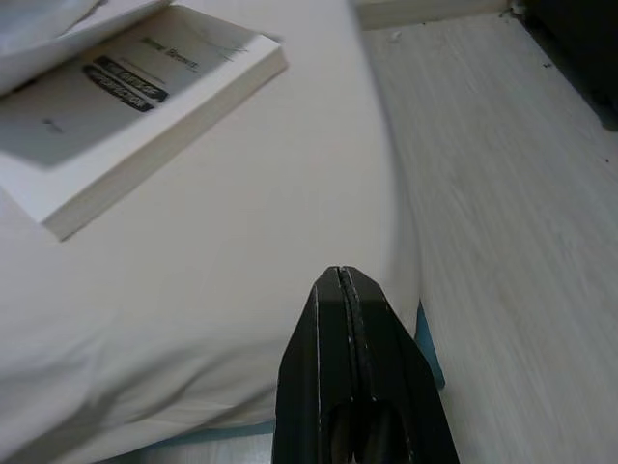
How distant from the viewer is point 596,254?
0.62 m

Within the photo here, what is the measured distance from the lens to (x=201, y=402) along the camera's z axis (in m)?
0.21

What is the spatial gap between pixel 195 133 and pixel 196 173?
1.26 inches

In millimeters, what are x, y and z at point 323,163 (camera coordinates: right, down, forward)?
(10, -42, 240)

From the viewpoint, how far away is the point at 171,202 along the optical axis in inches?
8.94

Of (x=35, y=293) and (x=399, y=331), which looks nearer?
(x=399, y=331)

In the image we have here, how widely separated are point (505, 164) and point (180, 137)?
0.67m

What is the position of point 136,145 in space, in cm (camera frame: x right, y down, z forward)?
(-10.3, -5.3, 24.0)

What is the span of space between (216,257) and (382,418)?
156 millimetres

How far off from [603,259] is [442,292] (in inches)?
10.10

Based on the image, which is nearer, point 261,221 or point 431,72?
point 261,221

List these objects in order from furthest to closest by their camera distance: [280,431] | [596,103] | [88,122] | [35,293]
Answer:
[596,103] → [88,122] → [35,293] → [280,431]

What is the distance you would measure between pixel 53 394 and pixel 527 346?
22.41 inches

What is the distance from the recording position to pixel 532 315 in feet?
1.91

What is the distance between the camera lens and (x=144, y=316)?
19.9 centimetres

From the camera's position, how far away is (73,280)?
0.21m

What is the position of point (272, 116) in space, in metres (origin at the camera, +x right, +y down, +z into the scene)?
(-0.023, -0.077, 0.261)

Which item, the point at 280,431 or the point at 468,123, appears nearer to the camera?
the point at 280,431

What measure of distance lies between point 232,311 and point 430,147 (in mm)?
670

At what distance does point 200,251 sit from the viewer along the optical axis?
0.21 metres

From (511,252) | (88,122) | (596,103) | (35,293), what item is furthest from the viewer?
(596,103)

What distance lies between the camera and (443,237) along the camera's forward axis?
2.180 ft

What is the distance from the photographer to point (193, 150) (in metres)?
0.25
